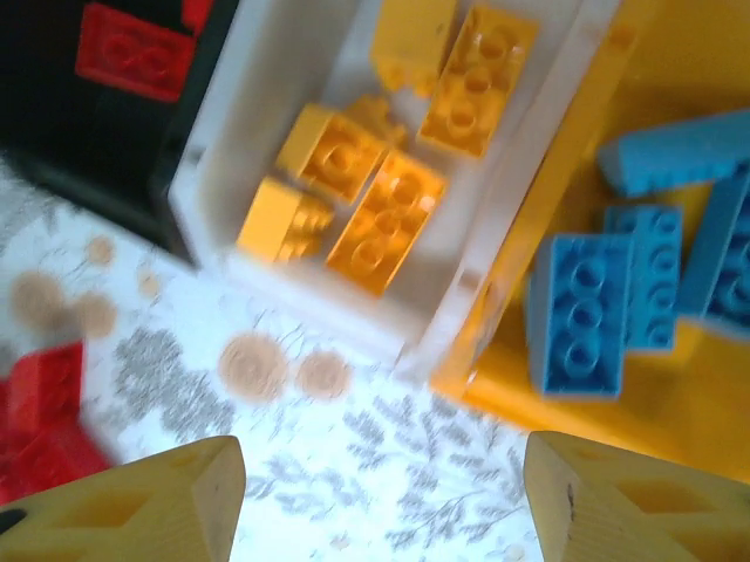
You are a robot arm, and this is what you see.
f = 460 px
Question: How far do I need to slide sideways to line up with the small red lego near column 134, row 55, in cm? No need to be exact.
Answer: left 12

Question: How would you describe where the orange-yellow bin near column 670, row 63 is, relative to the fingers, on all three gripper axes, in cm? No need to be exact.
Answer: right 12, up 7, forward 13

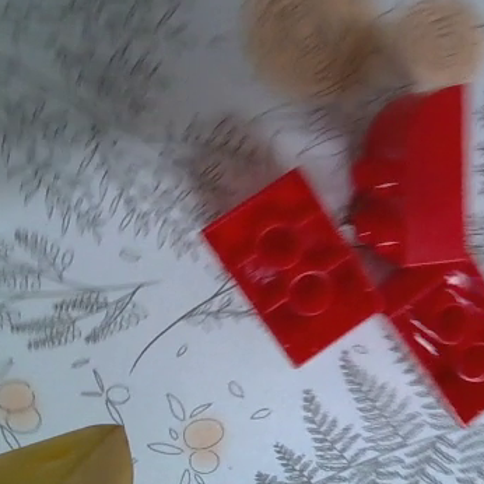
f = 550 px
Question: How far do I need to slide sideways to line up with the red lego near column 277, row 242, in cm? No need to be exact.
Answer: left 1

